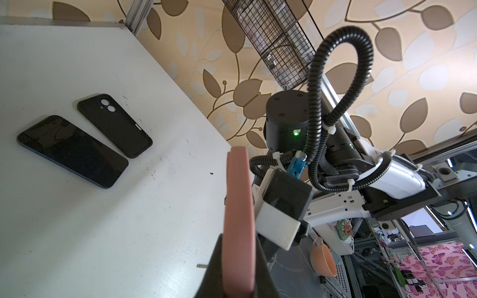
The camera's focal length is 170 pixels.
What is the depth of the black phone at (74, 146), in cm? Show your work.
True size ≈ 7.2 cm
Endpoints: (64, 167), (82, 131)
Apparent size = sqrt((82 - 64)^2 + (167 - 131)^2) = 40 px
Depth = focal length * true size / apparent size = 170 * 7.2 / 40 = 30.6 cm
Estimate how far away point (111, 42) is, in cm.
49.2
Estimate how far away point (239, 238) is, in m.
0.062
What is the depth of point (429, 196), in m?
0.315
